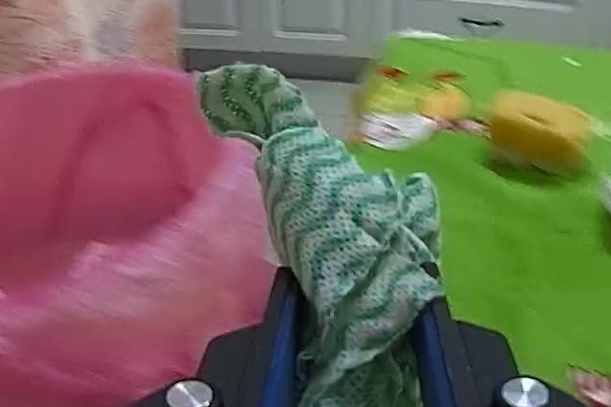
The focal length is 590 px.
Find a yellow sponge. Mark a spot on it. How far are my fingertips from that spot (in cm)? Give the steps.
Where the fingertips would meet: pixel (357, 295), depth ~ 13.1 cm
Yellow sponge: pixel (538, 129), depth ~ 35.1 cm
Forward = object depth - fingertip depth = 35.1 - 13.1 = 22.0 cm
Right of the fingertips ~ 11.1 cm
Down from the fingertips ~ -4.2 cm
Distance = sqrt(forward**2 + right**2 + down**2) = sqrt(22.0**2 + 11.1**2 + (-4.2)**2) = 25.0 cm
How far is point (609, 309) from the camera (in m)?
0.26
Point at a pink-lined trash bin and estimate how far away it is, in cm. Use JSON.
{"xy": [28, 238], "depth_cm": 35.5}
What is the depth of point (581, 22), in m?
1.70
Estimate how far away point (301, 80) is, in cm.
200.3
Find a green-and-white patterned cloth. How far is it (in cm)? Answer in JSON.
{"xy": [355, 248], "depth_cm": 10.8}
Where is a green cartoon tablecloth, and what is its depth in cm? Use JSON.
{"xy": [551, 277], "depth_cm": 28.0}
